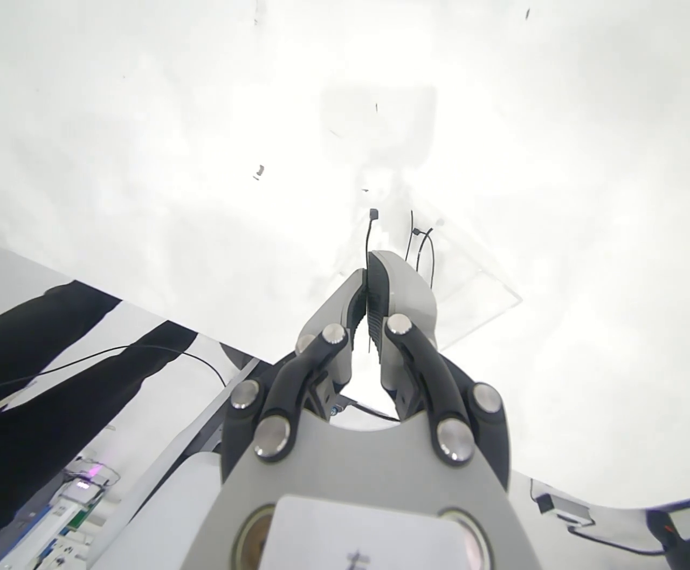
The depth gap between point <249, 87> and the farther point <194, 360> is 137.4 centimetres.
From the look of it, point <269, 86> is 14.3 centimetres from the camera.
The camera's distance to point <363, 392> is greater than its distance to point <135, 27> by 13.0 centimetres.
From the viewpoint of this photo, point <462, 79> is 12.4 centimetres away.
The straight-line distance between point <249, 87> and point <363, 392> is 28.8 centimetres.
In this image, the depth of point <481, 210> is roughly 15.3 centimetres.
The vector from point <462, 79> to point <269, 86> has a length of 10.9 centimetres.
